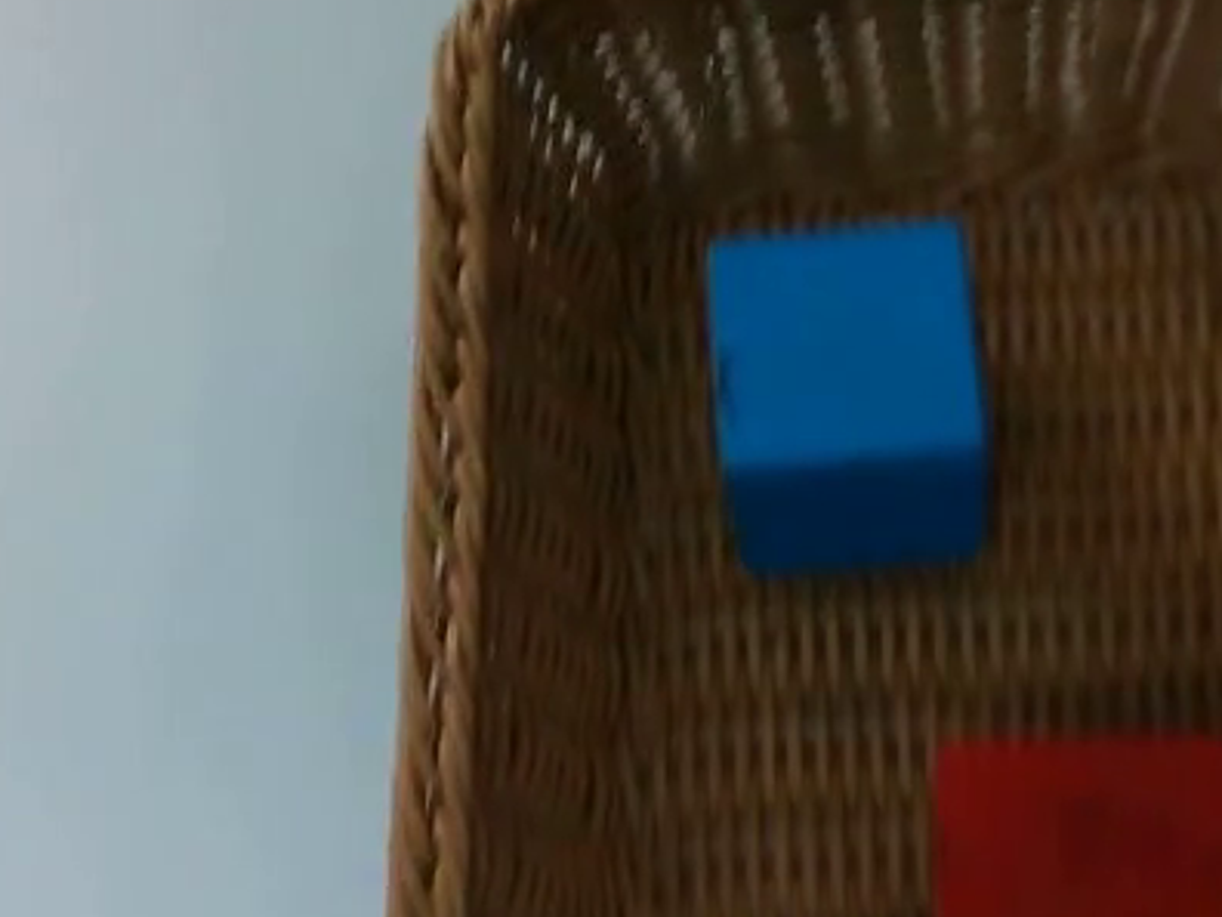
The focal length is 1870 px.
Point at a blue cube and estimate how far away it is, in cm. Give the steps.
Position in the image: (847, 362)
Endpoints: (834, 232), (862, 571)
Size in pixels = sqrt((862 - 834)^2 + (571 - 232)^2) = 340 px
Actual size ≈ 6.7 cm
Distance from the camera = focal length * actual size / size in pixels = 1870 * 6.7 / 340 = 36.9 cm
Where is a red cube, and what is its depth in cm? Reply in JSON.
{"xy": [1087, 856], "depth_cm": 30.3}
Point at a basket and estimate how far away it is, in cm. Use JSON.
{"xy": [1174, 106], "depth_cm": 40.5}
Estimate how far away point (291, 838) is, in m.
0.383
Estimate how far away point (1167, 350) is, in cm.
39.8
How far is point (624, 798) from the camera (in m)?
0.369
